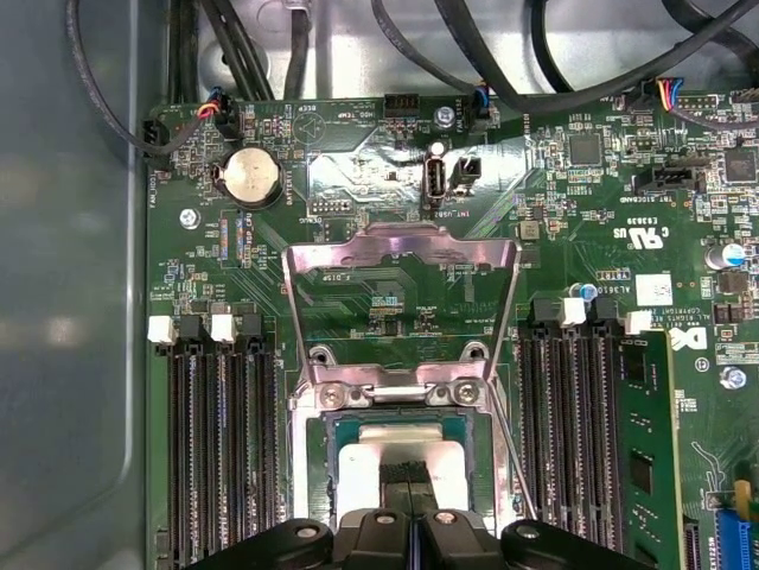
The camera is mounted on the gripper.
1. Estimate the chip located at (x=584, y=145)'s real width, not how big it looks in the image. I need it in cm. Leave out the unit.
1.1
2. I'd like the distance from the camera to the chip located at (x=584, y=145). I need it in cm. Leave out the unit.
17.4
